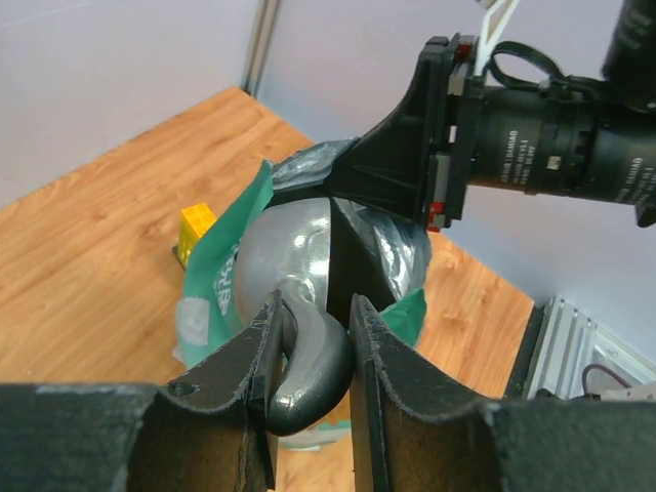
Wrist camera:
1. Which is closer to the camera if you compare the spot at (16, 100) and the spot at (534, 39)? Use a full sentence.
Of the spot at (16, 100) and the spot at (534, 39), the one in front from the camera's view is the spot at (16, 100).
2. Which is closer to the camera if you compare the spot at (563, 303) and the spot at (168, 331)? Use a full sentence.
Of the spot at (563, 303) and the spot at (168, 331), the one in front from the camera's view is the spot at (168, 331).
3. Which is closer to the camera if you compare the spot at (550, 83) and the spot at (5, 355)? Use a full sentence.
Of the spot at (550, 83) and the spot at (5, 355), the one in front from the camera's view is the spot at (550, 83).
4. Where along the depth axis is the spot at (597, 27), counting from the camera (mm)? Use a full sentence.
Looking through the camera, the spot at (597, 27) is about 575 mm away.
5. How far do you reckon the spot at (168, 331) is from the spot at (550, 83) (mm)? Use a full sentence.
The real-world distance between the spot at (168, 331) and the spot at (550, 83) is approximately 490 mm.
